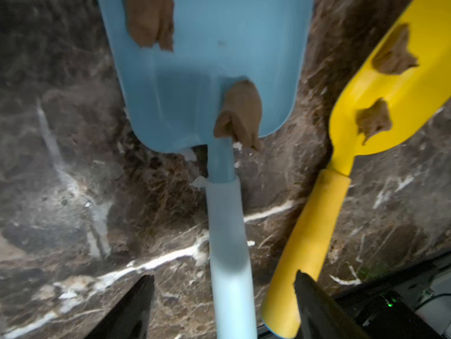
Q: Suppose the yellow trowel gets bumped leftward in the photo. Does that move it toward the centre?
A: Yes.
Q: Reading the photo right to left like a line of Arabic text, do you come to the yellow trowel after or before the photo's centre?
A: Before.
